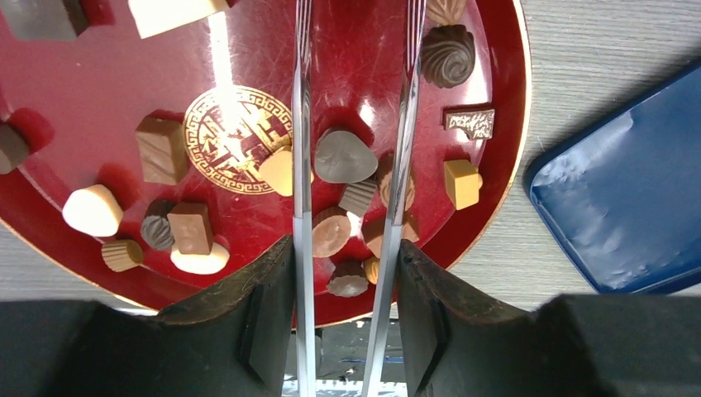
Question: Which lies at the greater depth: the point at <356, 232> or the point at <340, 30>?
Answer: the point at <356, 232>

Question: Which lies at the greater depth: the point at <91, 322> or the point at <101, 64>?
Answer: the point at <101, 64>

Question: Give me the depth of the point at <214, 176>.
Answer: 220 millimeters

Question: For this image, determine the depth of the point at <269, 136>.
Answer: 204 millimeters

